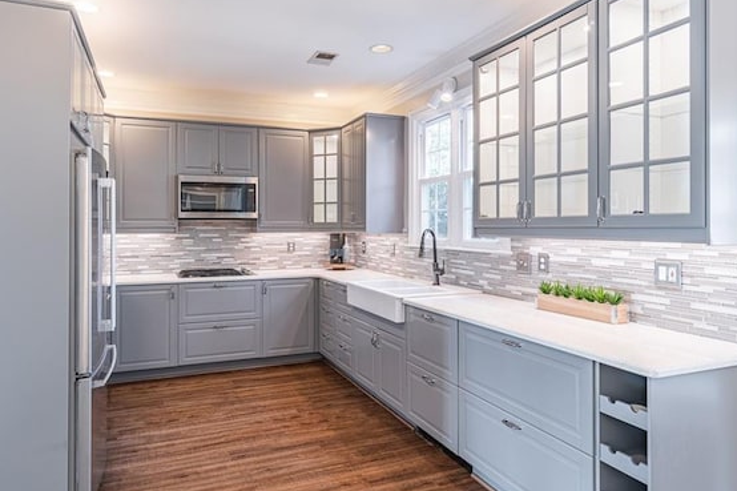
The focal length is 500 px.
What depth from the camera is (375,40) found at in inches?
140

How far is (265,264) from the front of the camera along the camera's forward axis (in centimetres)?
538

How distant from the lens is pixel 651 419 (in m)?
1.72

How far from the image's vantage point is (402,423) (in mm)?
3416

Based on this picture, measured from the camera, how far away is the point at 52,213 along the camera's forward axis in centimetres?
205

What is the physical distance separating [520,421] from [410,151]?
2.78 m

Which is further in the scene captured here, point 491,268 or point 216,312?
point 216,312

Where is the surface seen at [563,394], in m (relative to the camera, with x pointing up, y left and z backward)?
(-0.60, -0.78, -2.05)

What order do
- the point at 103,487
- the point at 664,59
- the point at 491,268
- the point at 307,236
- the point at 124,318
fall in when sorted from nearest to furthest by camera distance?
the point at 664,59 < the point at 103,487 < the point at 491,268 < the point at 124,318 < the point at 307,236

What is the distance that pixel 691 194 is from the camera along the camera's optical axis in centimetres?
184

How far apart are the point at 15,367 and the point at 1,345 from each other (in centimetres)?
11

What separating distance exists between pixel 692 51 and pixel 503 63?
114cm

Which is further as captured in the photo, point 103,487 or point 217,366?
point 217,366

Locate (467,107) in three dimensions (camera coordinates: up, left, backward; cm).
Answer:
(102, -73, -374)

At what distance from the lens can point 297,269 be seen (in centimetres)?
544

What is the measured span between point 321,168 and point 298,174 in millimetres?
245

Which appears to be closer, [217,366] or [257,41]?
[257,41]

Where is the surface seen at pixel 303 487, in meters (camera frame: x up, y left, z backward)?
(-1.25, 0.33, -2.58)

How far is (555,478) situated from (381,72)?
10.9 feet

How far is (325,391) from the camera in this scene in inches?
161

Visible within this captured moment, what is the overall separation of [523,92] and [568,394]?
154 centimetres

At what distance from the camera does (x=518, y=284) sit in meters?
3.20

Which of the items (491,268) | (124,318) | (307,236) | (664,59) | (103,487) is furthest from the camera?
(307,236)
